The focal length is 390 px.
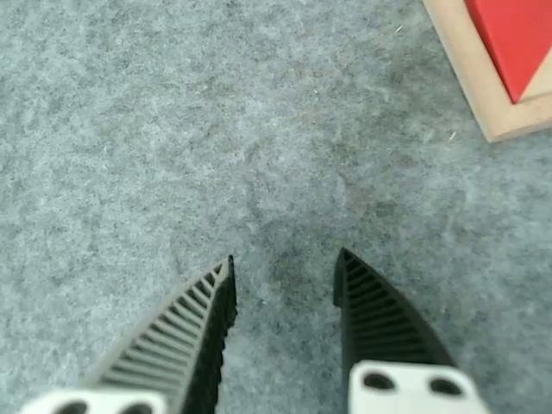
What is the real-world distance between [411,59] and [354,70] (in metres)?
0.020

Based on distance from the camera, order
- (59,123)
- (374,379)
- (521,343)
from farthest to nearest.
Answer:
1. (59,123)
2. (521,343)
3. (374,379)

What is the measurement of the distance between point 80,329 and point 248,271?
66 millimetres

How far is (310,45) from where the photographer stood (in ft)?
0.498

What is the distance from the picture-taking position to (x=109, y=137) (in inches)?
6.25

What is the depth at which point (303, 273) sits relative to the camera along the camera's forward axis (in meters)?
0.132

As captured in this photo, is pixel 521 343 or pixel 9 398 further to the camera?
pixel 9 398

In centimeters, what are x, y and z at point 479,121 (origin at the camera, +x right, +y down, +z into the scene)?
(6.9, -3.0, 13.2)

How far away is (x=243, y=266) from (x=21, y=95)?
12.7 centimetres

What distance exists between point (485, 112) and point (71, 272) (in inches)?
6.21

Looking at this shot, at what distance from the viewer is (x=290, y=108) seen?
147 millimetres

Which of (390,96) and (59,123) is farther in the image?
(59,123)

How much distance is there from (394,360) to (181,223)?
90 mm

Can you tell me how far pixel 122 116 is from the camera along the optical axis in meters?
0.160

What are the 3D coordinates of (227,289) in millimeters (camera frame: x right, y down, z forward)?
(-13, 22, 108)

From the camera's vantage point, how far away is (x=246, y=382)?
0.416ft

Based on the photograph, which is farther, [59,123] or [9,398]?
[59,123]

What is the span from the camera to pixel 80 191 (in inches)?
6.12

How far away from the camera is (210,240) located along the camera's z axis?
0.141 m

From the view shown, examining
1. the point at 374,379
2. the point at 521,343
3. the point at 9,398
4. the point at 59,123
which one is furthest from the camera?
the point at 59,123

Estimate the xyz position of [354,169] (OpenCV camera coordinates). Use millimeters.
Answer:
(28, -14, 137)

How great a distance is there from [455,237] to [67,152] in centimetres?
15.1

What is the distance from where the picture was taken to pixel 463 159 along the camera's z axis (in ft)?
0.430
